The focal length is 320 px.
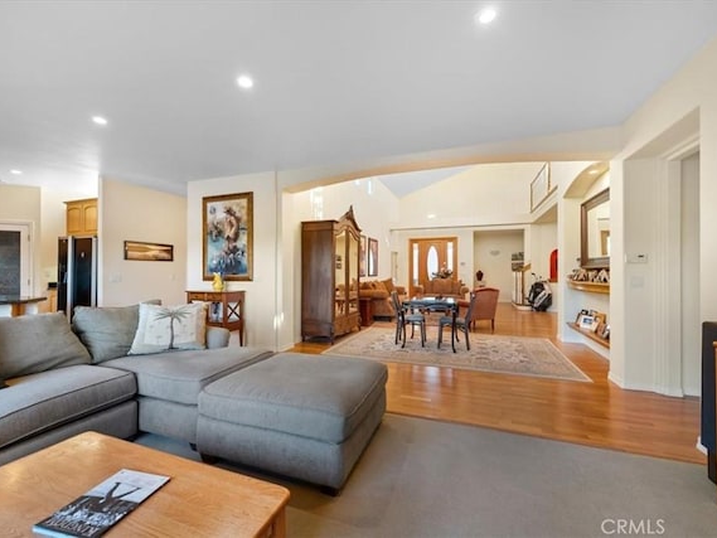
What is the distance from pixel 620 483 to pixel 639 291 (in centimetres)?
207

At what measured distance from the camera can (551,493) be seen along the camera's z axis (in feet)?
5.71

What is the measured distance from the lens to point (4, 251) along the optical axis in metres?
5.32

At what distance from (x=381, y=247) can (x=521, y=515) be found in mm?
8608

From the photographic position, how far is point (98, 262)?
187 inches

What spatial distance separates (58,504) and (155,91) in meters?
2.79

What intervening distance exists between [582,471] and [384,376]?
4.18 feet

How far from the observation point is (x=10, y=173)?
4.71 metres

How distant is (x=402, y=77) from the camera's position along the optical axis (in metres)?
2.44

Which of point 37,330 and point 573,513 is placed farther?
point 37,330

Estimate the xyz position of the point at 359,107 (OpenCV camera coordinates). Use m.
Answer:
(0.01, -1.44, 2.87)

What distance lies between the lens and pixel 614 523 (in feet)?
5.07

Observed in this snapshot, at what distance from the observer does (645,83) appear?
2.54 metres

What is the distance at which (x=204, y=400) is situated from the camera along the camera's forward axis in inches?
75.9

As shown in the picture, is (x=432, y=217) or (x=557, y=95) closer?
(x=557, y=95)

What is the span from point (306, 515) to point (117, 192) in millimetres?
5532

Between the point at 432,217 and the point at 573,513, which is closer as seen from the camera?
the point at 573,513

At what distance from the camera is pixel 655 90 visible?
261 centimetres

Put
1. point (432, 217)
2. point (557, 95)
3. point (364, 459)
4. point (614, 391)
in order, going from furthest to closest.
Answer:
point (432, 217) → point (614, 391) → point (557, 95) → point (364, 459)

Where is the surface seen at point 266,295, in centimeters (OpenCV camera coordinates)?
(-137, 39, 472)

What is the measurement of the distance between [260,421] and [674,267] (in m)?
3.73

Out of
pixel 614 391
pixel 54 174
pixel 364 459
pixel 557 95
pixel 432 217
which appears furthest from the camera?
pixel 432 217

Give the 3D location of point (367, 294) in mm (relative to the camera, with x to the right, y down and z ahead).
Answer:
(180, 556, 7125)
